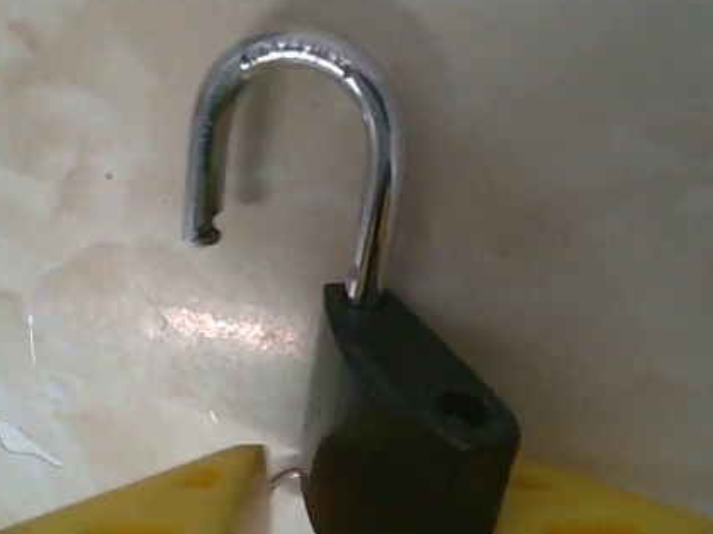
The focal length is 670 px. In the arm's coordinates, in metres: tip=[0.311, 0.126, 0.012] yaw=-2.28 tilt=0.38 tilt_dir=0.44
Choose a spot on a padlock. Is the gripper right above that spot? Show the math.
Padlock: at (406, 467)
Spot straight below the gripper: (366, 479)
Gap right in the picture ≈ 0.011 m
Gap up in the picture ≈ 0.017 m
Picture right, in the arm's axes = (cos(yaw), sin(yaw)) = (cos(-2.28), sin(-2.28)) = (-0.651, -0.759)
Picture up, in the arm's axes = (-sin(yaw), cos(yaw)) = (0.759, -0.651)
Move = gap right * picture right + gap up * picture up = 0.011 * (-0.651, -0.759) + 0.017 * (0.759, -0.651) = (0.006, -0.019) m
New position = tip + move = (0.311, 0.126) + (0.006, -0.019) = (0.317, 0.107) m
Length of the move = sqrt(0.006^2 + (-0.019)^2) = 0.01992 m
Lined up (within 0.02 m)? 0.01992 < 0.02, so yes
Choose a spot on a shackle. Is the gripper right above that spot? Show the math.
Shackle: at (303, 48)
Spot straight below the gripper: (366, 479)
Gap right in the picture ≈ -0.008 m
Gap up in the picture ≈ 0.058 m
Picture right, in the arm's axes = (cos(yaw), sin(yaw)) = (cos(-2.28), sin(-2.28)) = (-0.651, -0.759)
Picture up, in the arm's axes = (-sin(yaw), cos(yaw)) = (0.759, -0.651)
Move = gap right * picture right + gap up * picture up = -0.008 * (-0.651, -0.759) + 0.058 * (0.759, -0.651) = (0.049, -0.032) m
New position = tip + move = (0.311, 0.126) + (0.049, -0.032) = (0.360, 0.094) m
Length of the move = sqrt(0.049^2 + (-0.032)^2) = 0.059 m
Lined up (within 0.02 m)? 0.059 >= 0.02, so no
